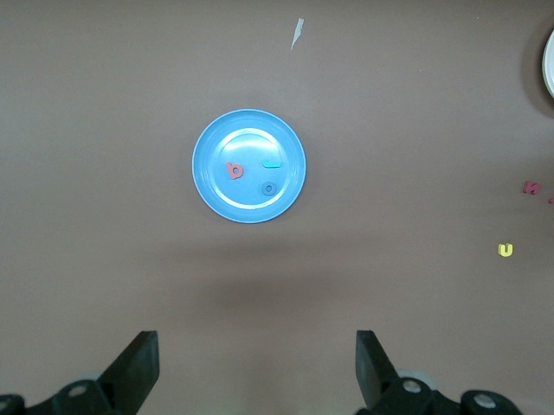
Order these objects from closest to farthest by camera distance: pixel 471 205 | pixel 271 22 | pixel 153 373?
pixel 153 373 → pixel 271 22 → pixel 471 205

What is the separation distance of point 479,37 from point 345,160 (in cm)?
31.9

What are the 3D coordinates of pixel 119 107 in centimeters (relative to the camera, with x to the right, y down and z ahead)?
(-28.1, -18.2, 58.3)

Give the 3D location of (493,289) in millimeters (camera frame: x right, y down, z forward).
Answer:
(423, 154, 656)

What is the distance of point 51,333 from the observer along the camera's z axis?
63.3 cm

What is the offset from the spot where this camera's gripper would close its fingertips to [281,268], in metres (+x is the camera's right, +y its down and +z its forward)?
(0.014, 0.046, 0.469)

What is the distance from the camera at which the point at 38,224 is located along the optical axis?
1.985 ft

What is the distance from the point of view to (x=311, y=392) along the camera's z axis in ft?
2.199

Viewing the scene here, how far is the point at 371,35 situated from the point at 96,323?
732 millimetres

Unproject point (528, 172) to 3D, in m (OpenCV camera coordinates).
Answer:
(0.470, -0.073, 0.628)

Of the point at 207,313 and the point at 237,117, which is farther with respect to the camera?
the point at 207,313

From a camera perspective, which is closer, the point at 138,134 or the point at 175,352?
the point at 138,134

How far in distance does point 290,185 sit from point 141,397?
491 millimetres

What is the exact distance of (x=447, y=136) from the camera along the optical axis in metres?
0.613

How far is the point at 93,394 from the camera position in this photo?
0.102 meters

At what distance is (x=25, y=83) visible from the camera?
1.876 ft

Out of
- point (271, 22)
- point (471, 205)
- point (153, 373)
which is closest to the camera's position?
point (153, 373)

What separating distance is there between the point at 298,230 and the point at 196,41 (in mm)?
378

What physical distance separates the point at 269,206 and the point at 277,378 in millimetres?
346

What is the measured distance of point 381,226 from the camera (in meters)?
0.630

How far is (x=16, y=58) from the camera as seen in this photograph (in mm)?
566

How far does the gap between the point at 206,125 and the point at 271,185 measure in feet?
0.512

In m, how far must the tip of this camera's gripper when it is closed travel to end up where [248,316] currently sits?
0.501

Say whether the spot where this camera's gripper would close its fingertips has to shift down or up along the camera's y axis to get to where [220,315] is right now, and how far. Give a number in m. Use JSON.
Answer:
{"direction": "down", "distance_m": 0.137}

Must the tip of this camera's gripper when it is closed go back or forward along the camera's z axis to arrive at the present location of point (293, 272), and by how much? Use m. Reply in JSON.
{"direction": "forward", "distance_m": 0.471}

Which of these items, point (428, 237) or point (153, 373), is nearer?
point (153, 373)

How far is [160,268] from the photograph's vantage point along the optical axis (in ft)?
2.049
